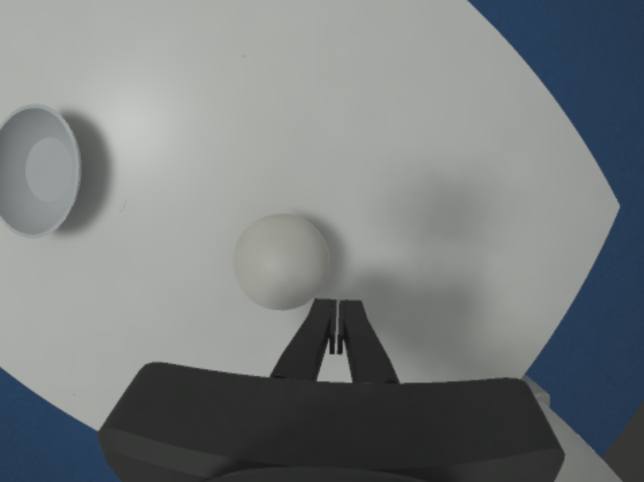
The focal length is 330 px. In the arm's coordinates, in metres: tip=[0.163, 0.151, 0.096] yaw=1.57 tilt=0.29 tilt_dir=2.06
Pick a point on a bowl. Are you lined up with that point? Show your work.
Bowl: at (34, 171)
Where the gripper would land: (320, 277)
Error right in the image ≈ -0.234 m
Error up in the image ≈ 0.073 m
Image right, in the arm's axes = (cos(yaw), sin(yaw)) = (cos(1.57), sin(1.57)) = (0.001, 1.000)
Image up, in the arm's axes = (-sin(yaw), cos(yaw)) = (-1.000, 0.001)
Move = error right * image right + error up * image up = -0.234 * (0.001, 1.000) + 0.073 * (-1.000, 0.001) = (-0.073, -0.234) m
New position = tip + move = (0.163, 0.151) + (-0.073, -0.234) = (0.090, -0.083) m
Length of the move = sqrt((-0.073)^2 + (-0.234)^2) = 0.245 m
Lined up (within 0.02 m)? 0.245 >= 0.02, so no
